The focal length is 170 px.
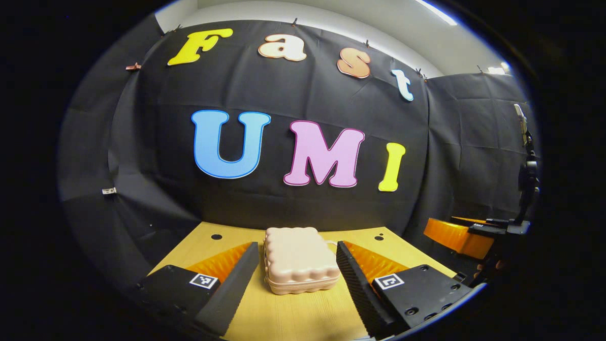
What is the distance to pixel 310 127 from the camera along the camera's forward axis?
69.9 centimetres

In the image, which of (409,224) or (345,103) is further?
(409,224)

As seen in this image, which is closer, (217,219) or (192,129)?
(192,129)

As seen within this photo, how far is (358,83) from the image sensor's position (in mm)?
739

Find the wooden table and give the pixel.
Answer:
[299, 316]

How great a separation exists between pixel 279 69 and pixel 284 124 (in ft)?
1.04

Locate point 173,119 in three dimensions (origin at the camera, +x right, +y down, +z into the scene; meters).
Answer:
(-0.586, -0.262, 0.536)

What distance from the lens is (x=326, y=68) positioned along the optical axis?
0.68 m

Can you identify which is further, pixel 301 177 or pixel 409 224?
pixel 409 224

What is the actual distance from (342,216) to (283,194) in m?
0.35

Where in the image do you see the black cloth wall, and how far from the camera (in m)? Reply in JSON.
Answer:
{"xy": [289, 196], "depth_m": 0.745}

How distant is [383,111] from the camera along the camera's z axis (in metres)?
0.79

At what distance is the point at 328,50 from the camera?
2.203 ft

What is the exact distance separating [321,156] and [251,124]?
1.138 feet

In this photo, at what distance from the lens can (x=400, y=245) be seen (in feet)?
2.34

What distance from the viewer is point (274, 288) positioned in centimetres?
35.7

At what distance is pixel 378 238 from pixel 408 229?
0.41 metres

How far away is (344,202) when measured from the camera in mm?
811

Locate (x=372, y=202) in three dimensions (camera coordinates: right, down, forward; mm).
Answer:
(391, 201, 854)

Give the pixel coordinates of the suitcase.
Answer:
(300, 260)
